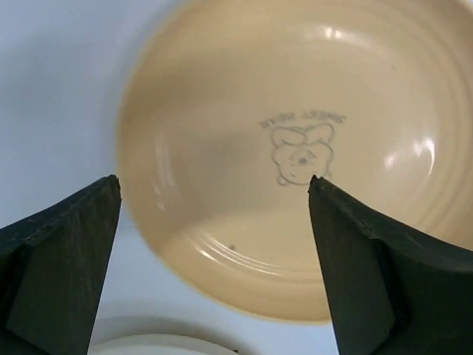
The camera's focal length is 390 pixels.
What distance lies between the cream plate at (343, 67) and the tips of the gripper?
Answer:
approximately 96 millimeters
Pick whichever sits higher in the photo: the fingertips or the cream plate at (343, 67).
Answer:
the cream plate at (343, 67)
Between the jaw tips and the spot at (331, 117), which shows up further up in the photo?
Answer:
the spot at (331, 117)
